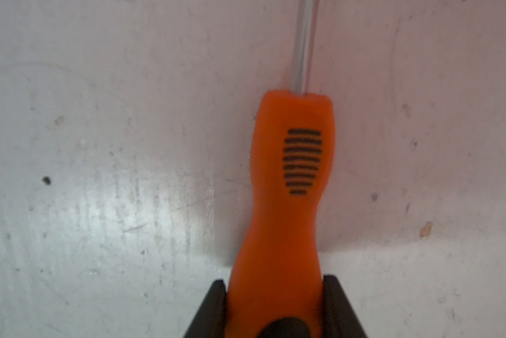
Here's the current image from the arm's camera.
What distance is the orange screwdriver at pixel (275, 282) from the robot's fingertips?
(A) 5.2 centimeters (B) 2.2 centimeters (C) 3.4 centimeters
B
